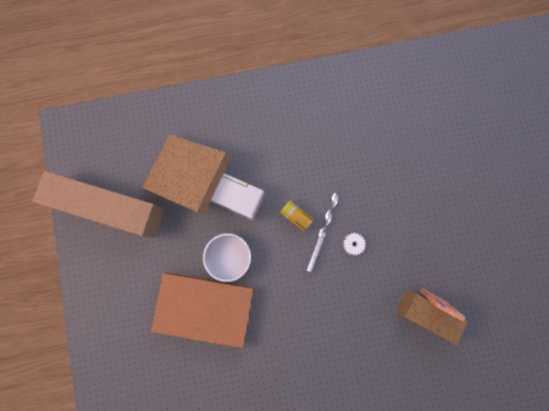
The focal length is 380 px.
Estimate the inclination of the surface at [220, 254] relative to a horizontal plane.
about 0 degrees
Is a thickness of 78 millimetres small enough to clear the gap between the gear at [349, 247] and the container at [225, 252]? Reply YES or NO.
YES
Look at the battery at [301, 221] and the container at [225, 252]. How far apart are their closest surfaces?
about 73 millimetres
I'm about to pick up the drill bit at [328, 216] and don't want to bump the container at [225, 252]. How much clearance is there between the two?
about 89 millimetres
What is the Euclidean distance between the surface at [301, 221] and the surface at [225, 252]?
about 134 millimetres
